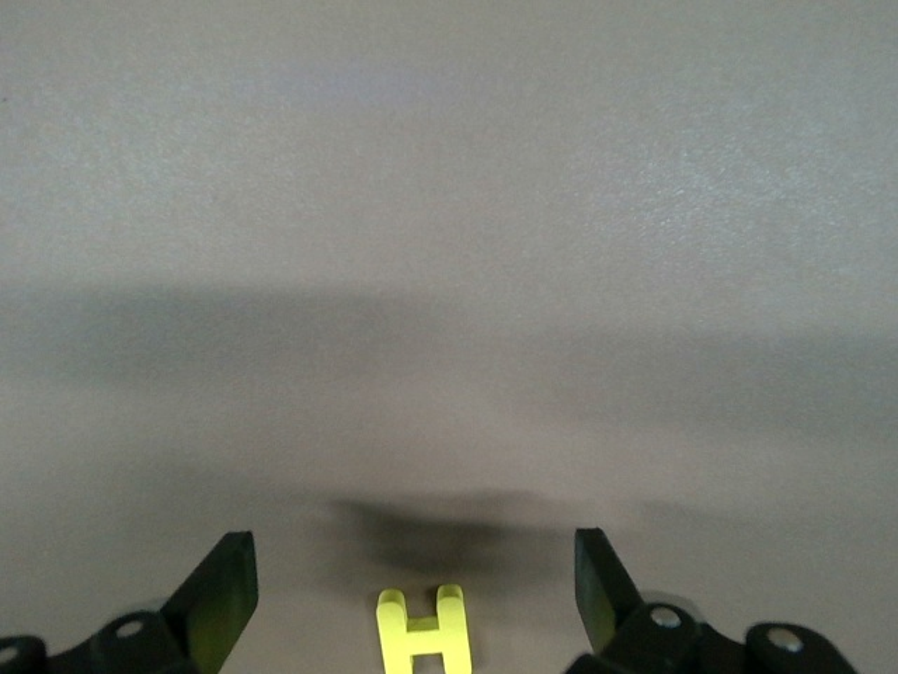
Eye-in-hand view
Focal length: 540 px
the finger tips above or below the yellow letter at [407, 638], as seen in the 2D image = above
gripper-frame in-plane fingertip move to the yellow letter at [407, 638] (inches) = left 0.2, then down 1.6
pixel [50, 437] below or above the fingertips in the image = above
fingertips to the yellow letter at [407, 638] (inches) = 1.7
